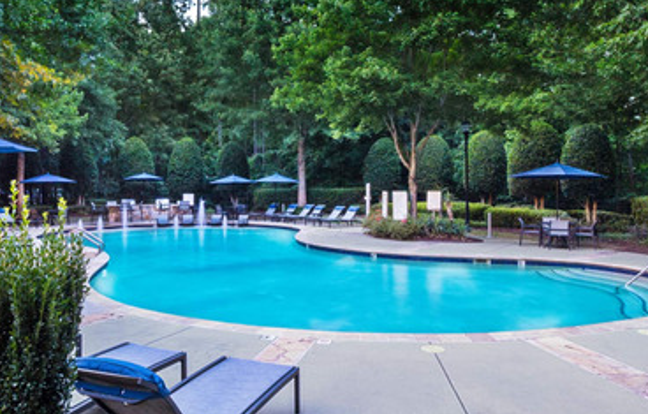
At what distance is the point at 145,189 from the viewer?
26329 mm

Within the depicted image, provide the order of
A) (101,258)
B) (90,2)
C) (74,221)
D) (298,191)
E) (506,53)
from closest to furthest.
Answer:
(90,2)
(101,258)
(506,53)
(74,221)
(298,191)

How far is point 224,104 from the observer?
24.7 metres

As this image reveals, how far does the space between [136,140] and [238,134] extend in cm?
586

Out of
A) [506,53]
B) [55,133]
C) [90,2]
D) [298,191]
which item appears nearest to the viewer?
[90,2]

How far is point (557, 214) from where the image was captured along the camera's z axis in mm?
14274

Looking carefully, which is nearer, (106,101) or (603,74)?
(603,74)

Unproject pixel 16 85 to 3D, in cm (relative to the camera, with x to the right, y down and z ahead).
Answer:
(-497, -197, 722)

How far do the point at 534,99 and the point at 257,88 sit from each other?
1399 centimetres

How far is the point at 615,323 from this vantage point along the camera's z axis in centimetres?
567

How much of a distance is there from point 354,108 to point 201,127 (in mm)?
18145

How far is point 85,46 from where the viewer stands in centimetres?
908

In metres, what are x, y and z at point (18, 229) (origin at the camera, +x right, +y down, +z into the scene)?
(-1.34, 0.10, 2.00)

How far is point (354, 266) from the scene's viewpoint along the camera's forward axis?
11285 millimetres

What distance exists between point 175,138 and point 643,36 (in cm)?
2616

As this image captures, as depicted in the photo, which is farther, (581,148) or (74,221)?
(74,221)

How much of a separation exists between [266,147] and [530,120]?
1649 cm

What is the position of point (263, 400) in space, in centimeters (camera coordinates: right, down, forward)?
(-37, 115, 286)

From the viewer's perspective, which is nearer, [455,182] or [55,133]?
[55,133]

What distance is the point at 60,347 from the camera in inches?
71.1

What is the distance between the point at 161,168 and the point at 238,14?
1152 centimetres

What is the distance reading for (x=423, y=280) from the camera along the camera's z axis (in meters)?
9.72

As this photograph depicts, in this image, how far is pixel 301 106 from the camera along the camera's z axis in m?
19.1
